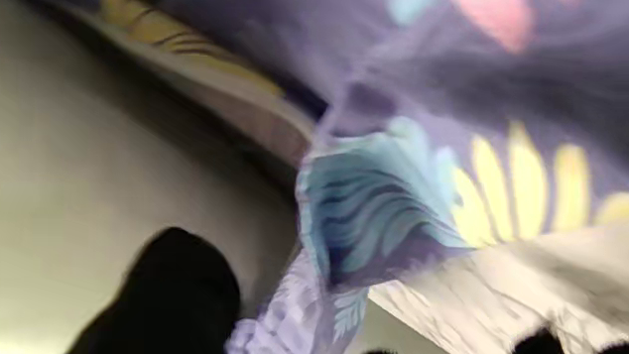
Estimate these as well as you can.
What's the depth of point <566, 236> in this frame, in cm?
roughly 14.1 cm

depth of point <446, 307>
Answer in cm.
roughly 30.7 cm

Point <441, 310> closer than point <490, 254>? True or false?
false

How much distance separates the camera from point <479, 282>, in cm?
roughly 22.4 cm

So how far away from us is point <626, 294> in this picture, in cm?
roughly 14.0 cm

